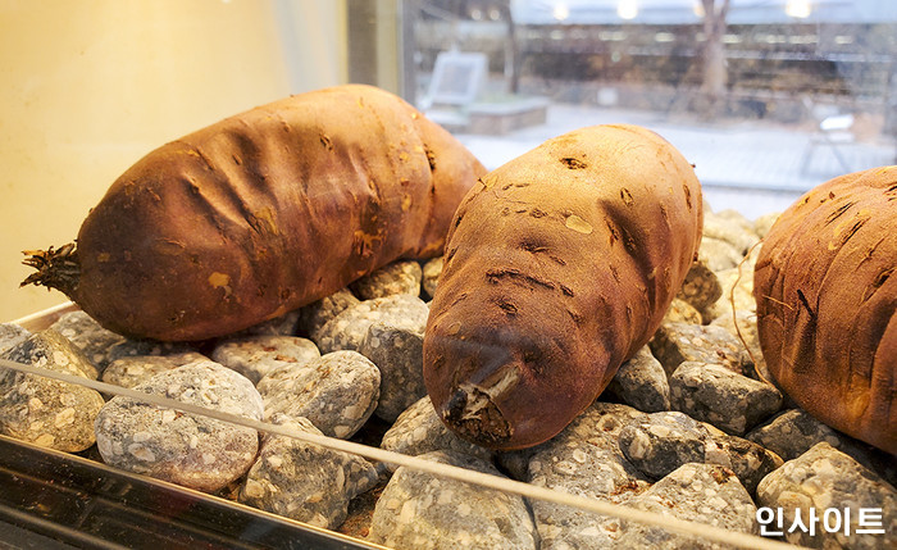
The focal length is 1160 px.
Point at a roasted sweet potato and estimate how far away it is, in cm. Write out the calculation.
Location: (264, 216)
Edge pixels: (26, 281), (460, 146)
Size in pixels = sqrt((460 - 26)^2 + (281 - 146)^2) = 455 px
True size ≈ 15.9 cm
Depth = focal length * true size / size in pixels = 1160 * 15.9 / 455 = 40.5 cm
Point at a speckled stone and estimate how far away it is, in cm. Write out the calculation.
Location: (183, 431)
Edge pixels: (96, 440), (260, 418)
Size in pixels = sqrt((260 - 96)^2 + (440 - 418)^2) = 165 px
True size ≈ 4.7 cm
Depth = focal length * true size / size in pixels = 1160 * 4.7 / 165 = 33.0 cm
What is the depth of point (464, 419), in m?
0.314
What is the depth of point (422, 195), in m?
0.453
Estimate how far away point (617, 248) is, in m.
0.343
